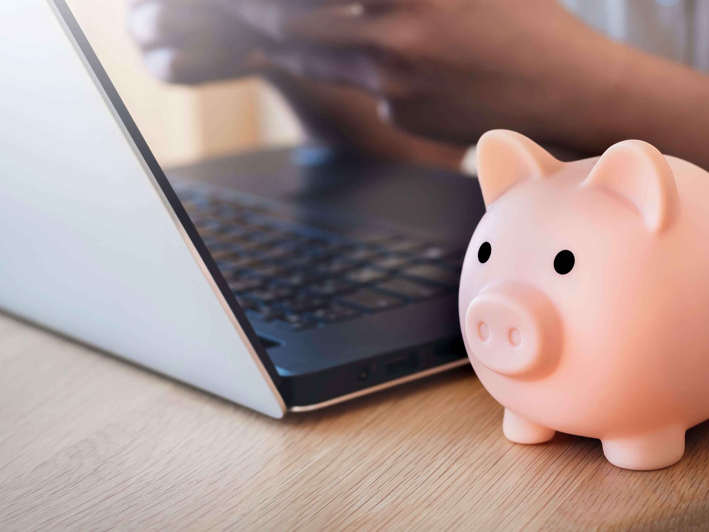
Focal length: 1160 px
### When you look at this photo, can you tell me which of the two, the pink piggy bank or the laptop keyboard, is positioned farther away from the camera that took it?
the laptop keyboard

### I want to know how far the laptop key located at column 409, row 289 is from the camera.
37 cm

